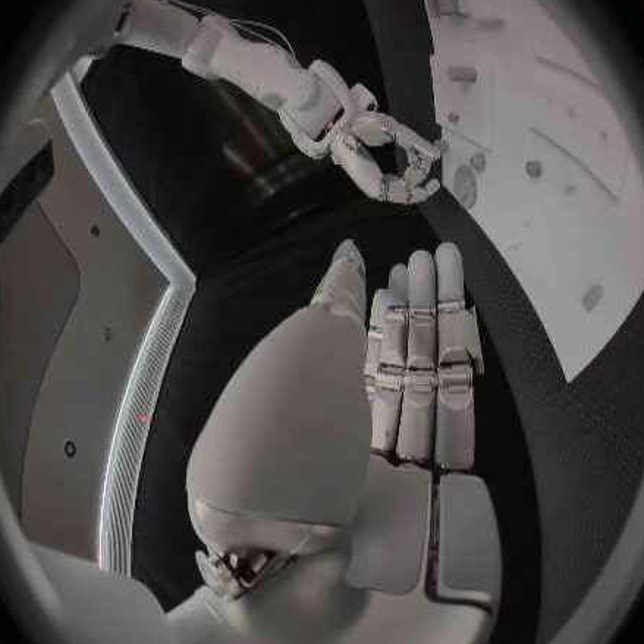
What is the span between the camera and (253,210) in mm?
1297

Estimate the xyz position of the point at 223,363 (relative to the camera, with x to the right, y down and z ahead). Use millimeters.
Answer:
(-532, 173, 992)

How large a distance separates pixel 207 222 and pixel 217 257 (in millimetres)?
272

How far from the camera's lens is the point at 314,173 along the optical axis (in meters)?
1.179

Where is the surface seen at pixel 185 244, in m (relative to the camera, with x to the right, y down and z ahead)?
(-1.108, -0.517, 1.362)

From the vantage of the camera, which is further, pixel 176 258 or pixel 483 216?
pixel 176 258

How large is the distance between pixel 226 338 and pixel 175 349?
0.551 metres

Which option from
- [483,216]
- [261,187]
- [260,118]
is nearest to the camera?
[483,216]

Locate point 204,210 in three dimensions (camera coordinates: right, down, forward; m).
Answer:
(-0.851, -0.656, 1.227)

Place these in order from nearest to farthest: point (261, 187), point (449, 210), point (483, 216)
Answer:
point (483, 216) → point (449, 210) → point (261, 187)

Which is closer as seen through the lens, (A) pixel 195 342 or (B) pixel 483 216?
(B) pixel 483 216

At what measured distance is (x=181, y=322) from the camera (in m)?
1.338

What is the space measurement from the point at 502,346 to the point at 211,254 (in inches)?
70.19

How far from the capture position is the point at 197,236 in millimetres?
1345

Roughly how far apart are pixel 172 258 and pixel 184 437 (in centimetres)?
114.3

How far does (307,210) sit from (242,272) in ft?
1.915

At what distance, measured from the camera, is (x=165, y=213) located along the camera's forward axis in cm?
116.8

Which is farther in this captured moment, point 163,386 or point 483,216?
point 163,386

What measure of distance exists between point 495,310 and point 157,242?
1939 millimetres

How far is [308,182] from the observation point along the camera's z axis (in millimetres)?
1218

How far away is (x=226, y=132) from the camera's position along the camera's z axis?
92.3 cm

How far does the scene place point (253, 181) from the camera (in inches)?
45.76

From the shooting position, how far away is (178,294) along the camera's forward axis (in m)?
1.353
